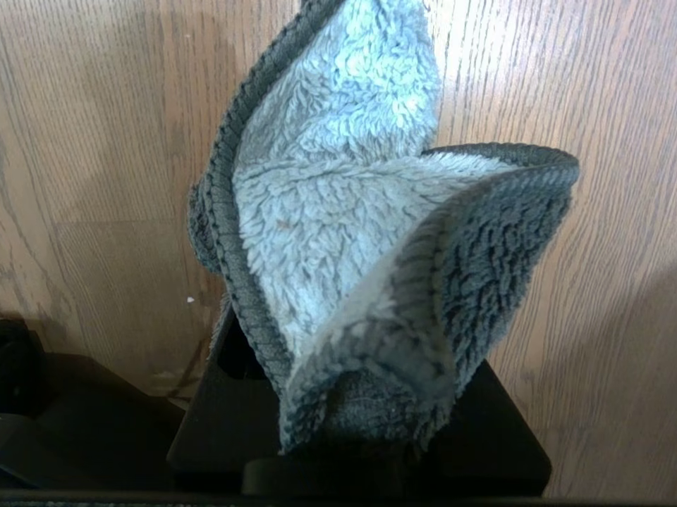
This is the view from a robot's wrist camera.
[request] Based on this photo, what's the distance between the surface at x=25, y=188 and the surface at x=103, y=308?
[reply] 14.8 cm
[request] Is the surface at x=25, y=69 or is the surface at x=580, y=307 the farther one from the camera?
[reply] The surface at x=580, y=307
[request] i need the depth for the surface at x=25, y=188
[reply] 42.3 cm
[request] What's the depth of the surface at x=103, y=308 in this frame?
[reply] 48.3 cm
[request] The surface at x=575, y=111 — depth?
[reply] 44.6 cm
[request] Between the surface at x=575, y=111 and the surface at x=25, y=69, what's the distance?
[reply] 50.7 cm
